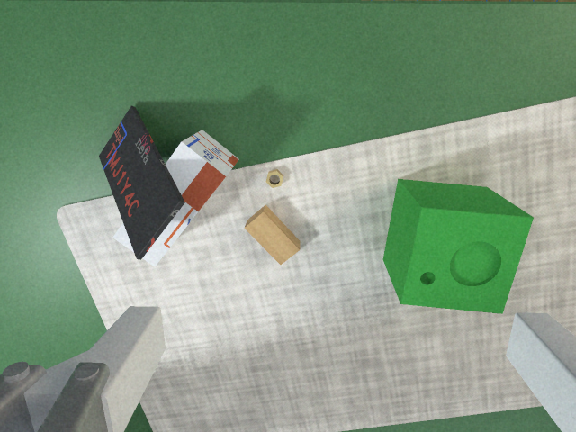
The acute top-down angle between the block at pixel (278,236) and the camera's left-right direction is 48 deg.
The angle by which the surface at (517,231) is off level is 0 deg.
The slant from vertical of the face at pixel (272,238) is 90 deg.
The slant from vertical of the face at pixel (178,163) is 90 deg.
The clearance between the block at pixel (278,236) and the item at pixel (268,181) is 0.02 m.
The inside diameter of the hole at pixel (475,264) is 0.03 m.
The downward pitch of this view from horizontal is 69 deg.
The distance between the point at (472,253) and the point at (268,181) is 0.16 m.
